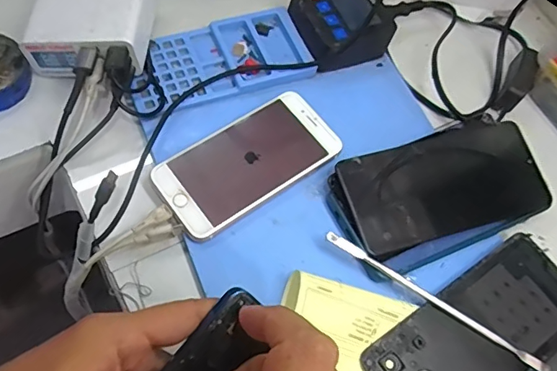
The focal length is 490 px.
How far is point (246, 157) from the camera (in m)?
0.356
